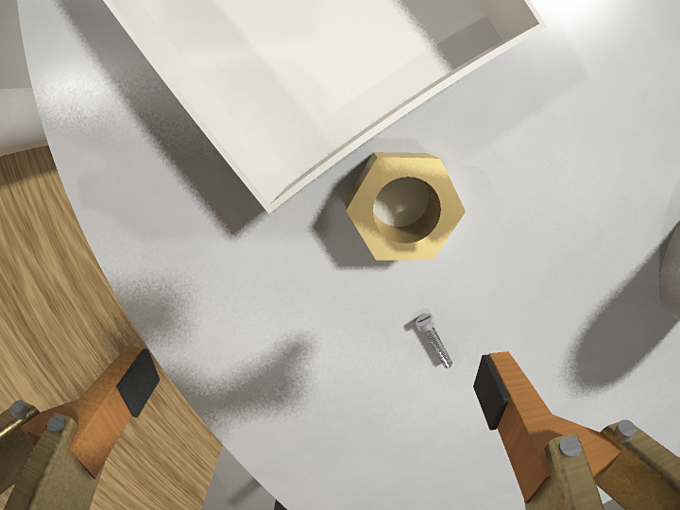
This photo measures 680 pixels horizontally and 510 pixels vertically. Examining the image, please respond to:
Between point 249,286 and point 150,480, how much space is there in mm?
559

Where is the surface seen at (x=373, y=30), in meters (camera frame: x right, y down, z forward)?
(0.013, -0.086, 0.110)

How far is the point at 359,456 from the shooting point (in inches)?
8.10

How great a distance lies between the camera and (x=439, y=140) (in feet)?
0.422

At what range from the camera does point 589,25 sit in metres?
0.101

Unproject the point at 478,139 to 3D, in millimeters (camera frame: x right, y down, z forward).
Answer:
(58, -48, 128)

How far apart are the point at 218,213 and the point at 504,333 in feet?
0.511

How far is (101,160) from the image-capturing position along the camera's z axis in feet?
0.439

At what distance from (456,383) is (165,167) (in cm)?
18.9

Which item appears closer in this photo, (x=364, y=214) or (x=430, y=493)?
(x=364, y=214)

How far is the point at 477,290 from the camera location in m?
0.154

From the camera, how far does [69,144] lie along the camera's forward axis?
5.13 inches

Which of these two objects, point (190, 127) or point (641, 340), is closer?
point (190, 127)

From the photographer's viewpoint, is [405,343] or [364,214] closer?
[364,214]

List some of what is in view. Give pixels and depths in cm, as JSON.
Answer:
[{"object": "bolt", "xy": [427, 326], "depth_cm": 15.1}, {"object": "nut", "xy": [414, 234], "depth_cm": 13.1}]

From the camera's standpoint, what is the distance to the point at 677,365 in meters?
0.179

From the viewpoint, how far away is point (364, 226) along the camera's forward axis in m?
0.122

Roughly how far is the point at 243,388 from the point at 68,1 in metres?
0.242
